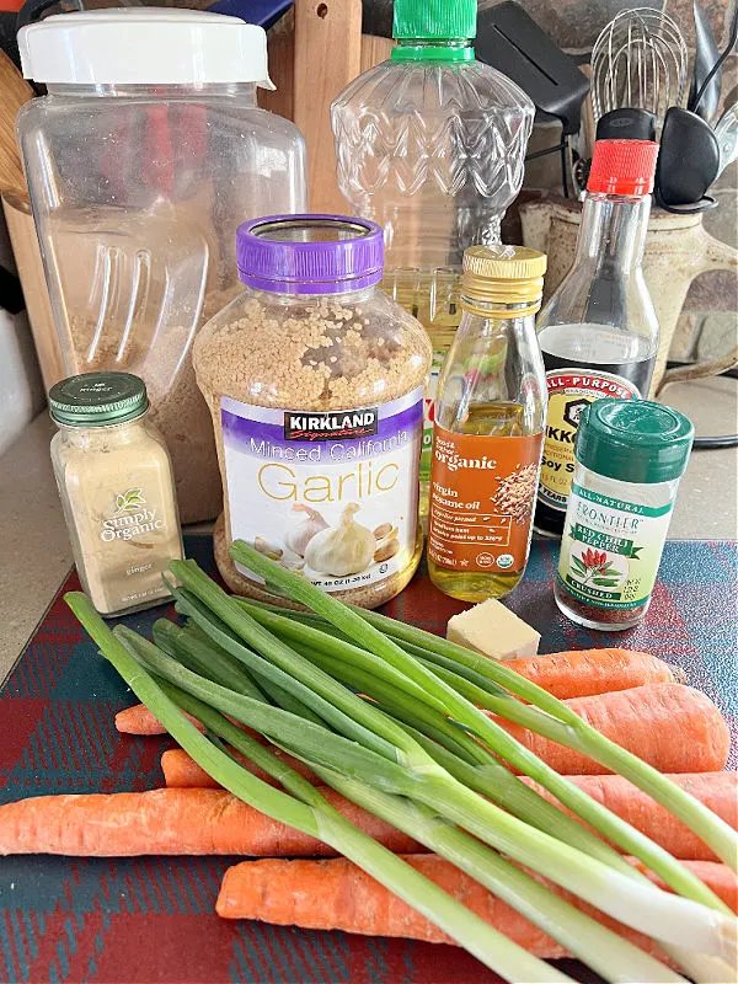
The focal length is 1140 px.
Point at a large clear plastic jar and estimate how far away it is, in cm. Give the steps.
Pixel: (151, 196)
Opposite edges: (140, 7), (185, 520)
Size in pixels = sqrt((185 - 140)^2 + (520 - 7)^2) = 515 px
Actual size ≈ 24.5 cm
Depth = focal length * actual size / size in pixels = 1140 * 24.5 / 515 = 54.2 cm
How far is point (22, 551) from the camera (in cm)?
59.9
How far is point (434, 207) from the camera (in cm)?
64.9
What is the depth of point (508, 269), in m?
0.492
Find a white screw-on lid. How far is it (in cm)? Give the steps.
Pixel: (144, 49)
Opposite edges: (19, 47), (265, 49)
Size in pixels = sqrt((265 - 19)^2 + (49 - 47)^2) = 246 px
Actual size ≈ 10.7 cm
Depth = focal length * actual size / size in pixels = 1140 * 10.7 / 246 = 49.6 cm
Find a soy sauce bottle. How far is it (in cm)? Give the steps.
Pixel: (597, 314)
Opposite edges: (552, 535), (634, 140)
Size in pixels = sqrt((634 - 552)^2 + (535 - 140)^2) = 403 px
Actual size ≈ 20.2 cm
Depth = focal length * actual size / size in pixels = 1140 * 20.2 / 403 = 57.1 cm
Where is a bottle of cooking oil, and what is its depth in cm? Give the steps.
Pixel: (487, 428)
Opposite edges: (472, 600), (504, 246)
Size in pixels = sqrt((504 - 472)^2 + (600 - 246)^2) = 355 px
Actual size ≈ 16.8 cm
Depth = focal length * actual size / size in pixels = 1140 * 16.8 / 355 = 53.9 cm
